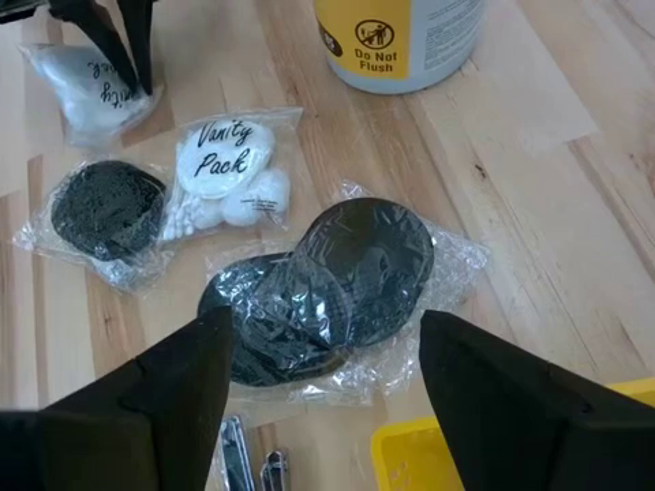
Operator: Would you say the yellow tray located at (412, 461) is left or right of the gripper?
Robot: right
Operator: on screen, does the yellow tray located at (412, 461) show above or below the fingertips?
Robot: below
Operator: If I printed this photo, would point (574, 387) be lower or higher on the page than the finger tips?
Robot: lower
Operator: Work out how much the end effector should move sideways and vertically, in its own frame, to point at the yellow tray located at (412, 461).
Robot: 5.5 centimeters right; 12.6 centimeters down
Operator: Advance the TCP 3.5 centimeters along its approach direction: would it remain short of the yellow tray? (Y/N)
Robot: Y
